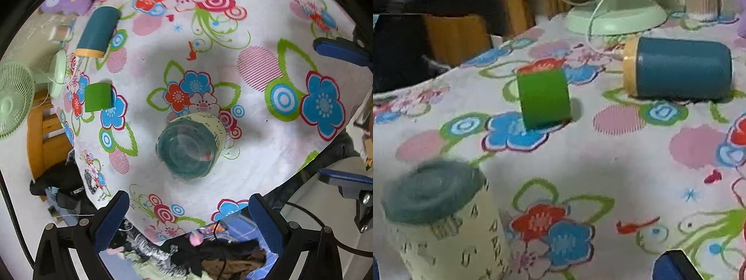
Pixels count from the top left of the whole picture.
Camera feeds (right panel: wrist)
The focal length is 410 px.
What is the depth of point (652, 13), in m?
0.590
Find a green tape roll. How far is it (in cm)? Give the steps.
Position in the image: (542, 90)
Edges: (540, 71), (549, 126)
Size in pixels = √((549 − 540)² + (126 − 71)²) = 56 px
True size ≈ 5.1 cm
Distance from the camera = focal length × true size ÷ size in pixels = 410 × 5.1 ÷ 56 = 37.3 cm
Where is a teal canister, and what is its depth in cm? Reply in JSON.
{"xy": [676, 69], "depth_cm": 35.9}
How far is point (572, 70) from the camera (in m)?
0.490
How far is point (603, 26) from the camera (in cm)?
58.3
